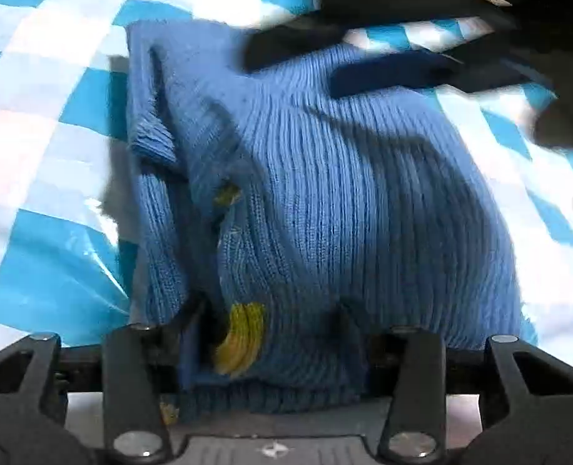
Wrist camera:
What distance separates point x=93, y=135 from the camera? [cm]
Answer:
Approx. 20.7 cm.
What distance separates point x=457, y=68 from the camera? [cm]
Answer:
Approx. 16.2 cm.
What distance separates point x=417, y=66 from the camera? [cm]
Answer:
Approx. 17.2 cm.
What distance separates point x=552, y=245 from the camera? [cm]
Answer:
Approx. 29.9 cm.
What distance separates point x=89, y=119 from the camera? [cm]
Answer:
Approx. 21.2 cm.
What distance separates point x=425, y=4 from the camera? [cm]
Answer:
Approx. 10.6 cm.
